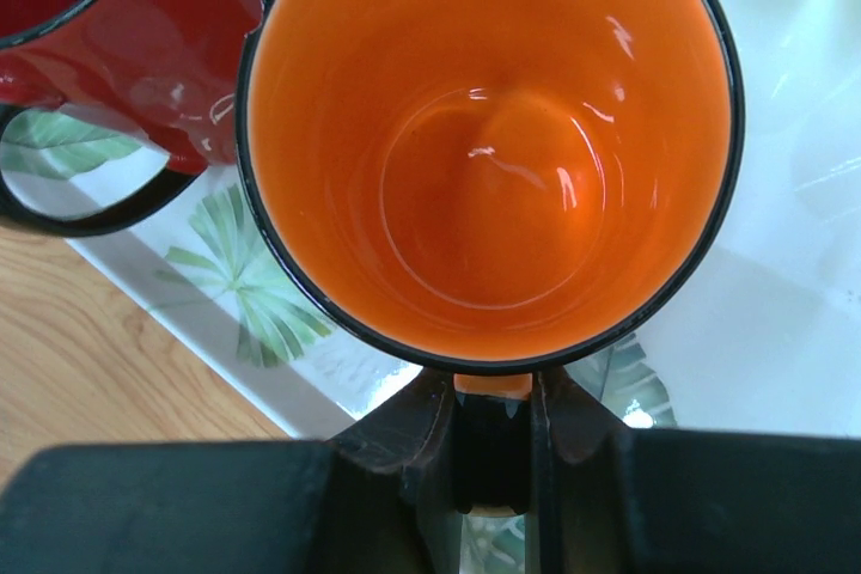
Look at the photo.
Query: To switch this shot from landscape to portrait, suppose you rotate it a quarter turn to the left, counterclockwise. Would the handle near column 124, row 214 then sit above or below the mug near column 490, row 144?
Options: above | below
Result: below
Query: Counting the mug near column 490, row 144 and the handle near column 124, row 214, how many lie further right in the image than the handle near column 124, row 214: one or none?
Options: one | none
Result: one
